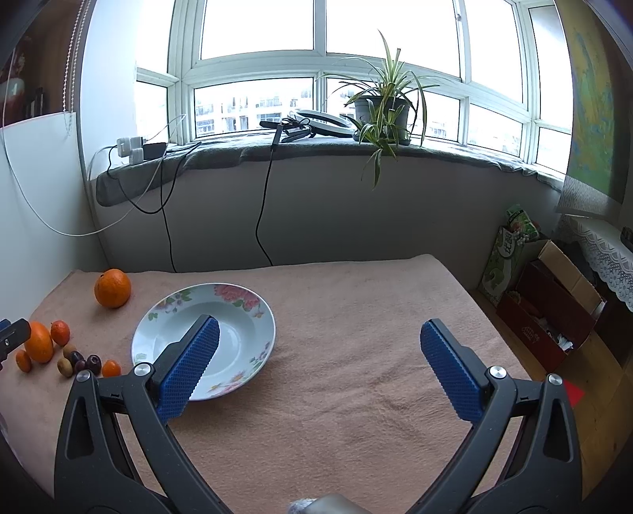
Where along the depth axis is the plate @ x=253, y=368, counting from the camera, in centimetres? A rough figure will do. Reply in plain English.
The z-distance from the camera to the plate @ x=253, y=368 is 21 centimetres.

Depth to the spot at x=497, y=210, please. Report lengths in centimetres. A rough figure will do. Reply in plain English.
The range from the camera to the spot at x=497, y=210 is 58 centimetres.

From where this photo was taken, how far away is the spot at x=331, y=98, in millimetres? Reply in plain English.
In camera coordinates, the spot at x=331, y=98 has a depth of 1079 millimetres.

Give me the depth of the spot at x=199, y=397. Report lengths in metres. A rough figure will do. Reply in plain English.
From the lens, the spot at x=199, y=397 is about 0.17 metres away.

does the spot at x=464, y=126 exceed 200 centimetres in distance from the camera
no

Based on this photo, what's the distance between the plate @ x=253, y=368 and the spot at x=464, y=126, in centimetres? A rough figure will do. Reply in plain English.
The plate @ x=253, y=368 and the spot at x=464, y=126 are 159 centimetres apart.

